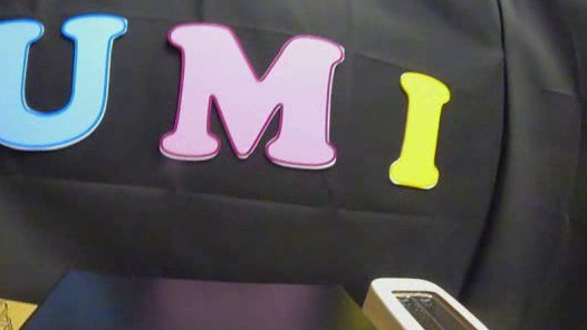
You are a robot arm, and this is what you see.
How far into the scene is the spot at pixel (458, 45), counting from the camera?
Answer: About 905 millimeters from the camera.
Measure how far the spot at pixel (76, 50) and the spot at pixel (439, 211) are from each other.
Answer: Around 917 millimeters, point to point.
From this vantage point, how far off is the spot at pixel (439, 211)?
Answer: Somewhere near 881 millimeters.
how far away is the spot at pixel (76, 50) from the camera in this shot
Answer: 592 millimeters, roughly.
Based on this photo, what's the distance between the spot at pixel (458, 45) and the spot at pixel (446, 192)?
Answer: Roughly 465 millimeters in a straight line.
